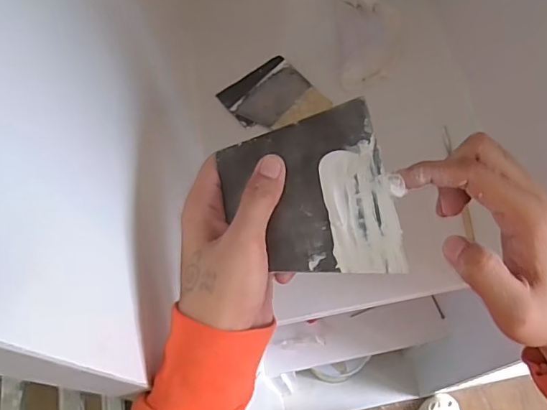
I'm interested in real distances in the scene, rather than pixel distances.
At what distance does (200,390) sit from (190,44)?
0.537 m

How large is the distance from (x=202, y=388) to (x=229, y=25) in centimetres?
55.8

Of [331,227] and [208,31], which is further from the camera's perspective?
[208,31]

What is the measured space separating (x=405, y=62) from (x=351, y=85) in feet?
0.285

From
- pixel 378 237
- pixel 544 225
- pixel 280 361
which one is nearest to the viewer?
pixel 544 225

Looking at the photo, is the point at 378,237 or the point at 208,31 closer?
the point at 378,237

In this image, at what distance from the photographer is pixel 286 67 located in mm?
673

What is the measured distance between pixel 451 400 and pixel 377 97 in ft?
3.151

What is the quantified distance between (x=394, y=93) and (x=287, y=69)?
0.503 ft

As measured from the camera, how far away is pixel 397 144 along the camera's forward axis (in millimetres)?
615

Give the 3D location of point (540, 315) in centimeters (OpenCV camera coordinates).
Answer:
(13.3, 5.5, 23.3)

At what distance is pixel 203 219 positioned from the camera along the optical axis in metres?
0.270

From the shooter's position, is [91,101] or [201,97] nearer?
[91,101]

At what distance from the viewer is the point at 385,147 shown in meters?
0.614

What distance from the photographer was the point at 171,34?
671 mm

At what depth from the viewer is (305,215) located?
282 millimetres

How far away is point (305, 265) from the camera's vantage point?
0.273 metres

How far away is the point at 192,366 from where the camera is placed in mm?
251

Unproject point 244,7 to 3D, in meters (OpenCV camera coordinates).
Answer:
(-0.041, -0.282, 0.685)

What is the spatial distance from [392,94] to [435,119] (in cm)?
6.8

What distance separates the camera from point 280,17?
27.23 inches

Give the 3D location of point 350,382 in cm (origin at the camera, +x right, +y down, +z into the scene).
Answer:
(21.0, 48.2, 131.1)

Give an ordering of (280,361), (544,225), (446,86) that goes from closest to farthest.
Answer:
(544,225) → (446,86) → (280,361)
